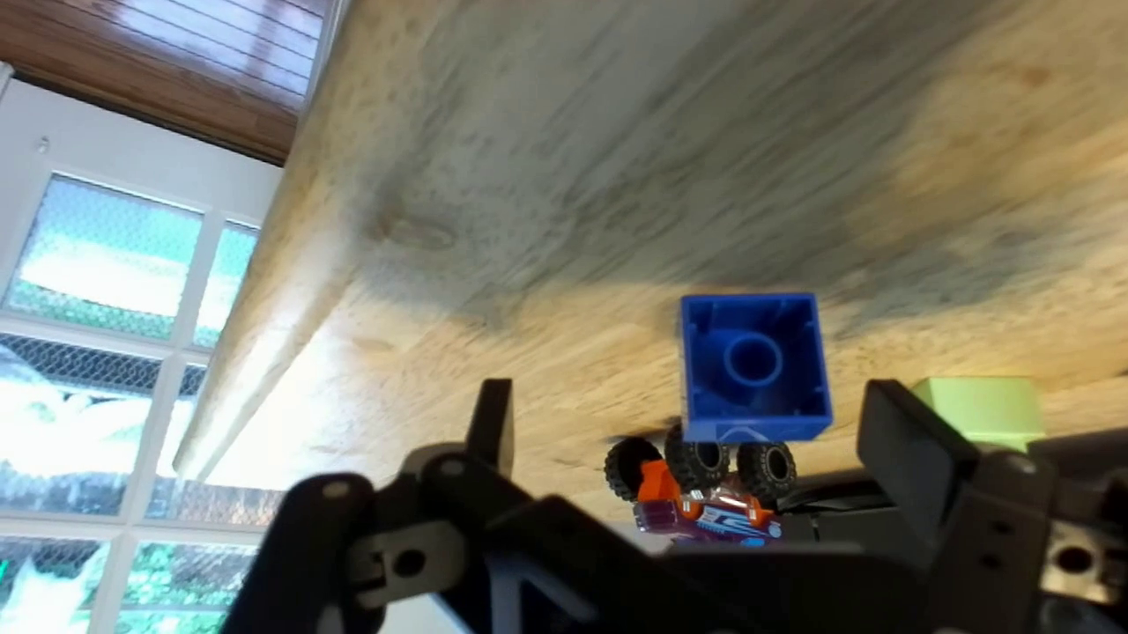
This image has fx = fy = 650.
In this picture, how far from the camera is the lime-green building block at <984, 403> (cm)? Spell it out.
Twenty-one centimetres.
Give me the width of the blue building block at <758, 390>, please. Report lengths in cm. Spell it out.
Three centimetres.
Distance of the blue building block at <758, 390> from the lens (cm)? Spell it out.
Fifteen centimetres.
